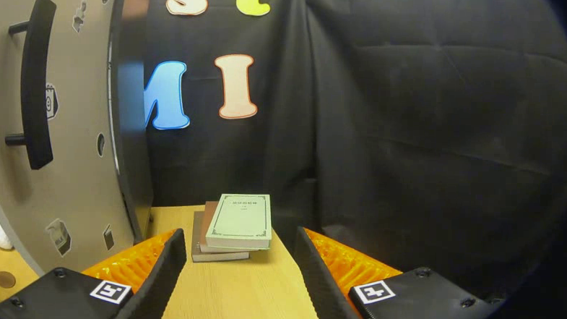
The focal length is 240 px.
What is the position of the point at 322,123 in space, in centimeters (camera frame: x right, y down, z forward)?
(15.3, -15.4, 87.6)

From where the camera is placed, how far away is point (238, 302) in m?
0.429

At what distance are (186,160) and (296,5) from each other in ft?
3.000

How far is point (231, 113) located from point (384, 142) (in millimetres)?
616

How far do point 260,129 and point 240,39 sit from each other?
45.7cm

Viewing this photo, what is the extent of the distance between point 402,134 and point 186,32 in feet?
3.129

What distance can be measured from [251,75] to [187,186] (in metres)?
0.624

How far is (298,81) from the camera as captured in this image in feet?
2.959

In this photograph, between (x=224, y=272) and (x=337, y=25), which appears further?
(x=337, y=25)

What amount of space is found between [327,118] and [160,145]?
2.301 feet

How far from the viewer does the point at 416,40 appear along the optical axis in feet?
1.923

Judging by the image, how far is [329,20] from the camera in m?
0.772

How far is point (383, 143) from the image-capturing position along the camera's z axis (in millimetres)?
771

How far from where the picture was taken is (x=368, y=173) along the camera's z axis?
83.4cm

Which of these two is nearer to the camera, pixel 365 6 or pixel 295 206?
pixel 365 6

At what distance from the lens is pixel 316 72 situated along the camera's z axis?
836mm

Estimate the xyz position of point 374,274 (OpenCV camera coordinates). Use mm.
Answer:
(47, 64, 95)

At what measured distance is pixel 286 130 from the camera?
956 millimetres

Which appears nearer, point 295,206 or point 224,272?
point 224,272

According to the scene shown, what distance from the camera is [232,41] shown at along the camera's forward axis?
0.845 meters

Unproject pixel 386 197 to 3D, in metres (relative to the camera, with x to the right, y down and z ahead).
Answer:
(0.383, 0.164, 0.786)
